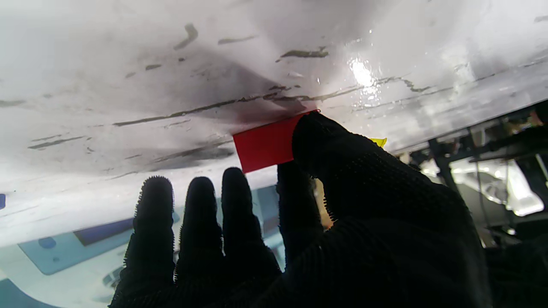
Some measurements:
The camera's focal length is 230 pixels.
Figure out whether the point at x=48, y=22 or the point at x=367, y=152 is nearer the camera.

point at x=48, y=22

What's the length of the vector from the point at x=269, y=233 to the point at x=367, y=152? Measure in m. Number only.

0.842

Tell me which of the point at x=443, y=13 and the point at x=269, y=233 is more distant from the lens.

point at x=269, y=233

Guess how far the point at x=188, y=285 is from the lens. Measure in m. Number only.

0.087

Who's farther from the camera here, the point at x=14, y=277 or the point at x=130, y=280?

point at x=14, y=277

